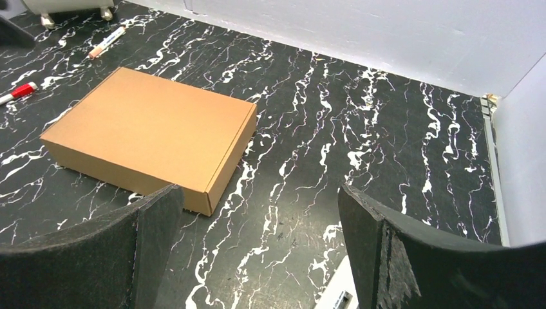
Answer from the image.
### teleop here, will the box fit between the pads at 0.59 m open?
Yes

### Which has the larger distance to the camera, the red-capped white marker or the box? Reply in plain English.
Of the red-capped white marker and the box, the more remote from the camera is the red-capped white marker.

